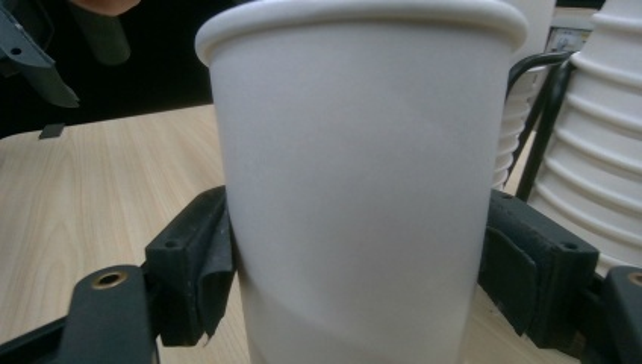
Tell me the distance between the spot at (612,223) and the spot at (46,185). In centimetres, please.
roughly 40.8cm
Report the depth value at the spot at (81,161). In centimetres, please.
roughly 33.9cm
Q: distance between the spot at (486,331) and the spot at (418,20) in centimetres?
roughly 18.7cm
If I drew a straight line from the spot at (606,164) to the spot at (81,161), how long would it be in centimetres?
roughly 42.0cm
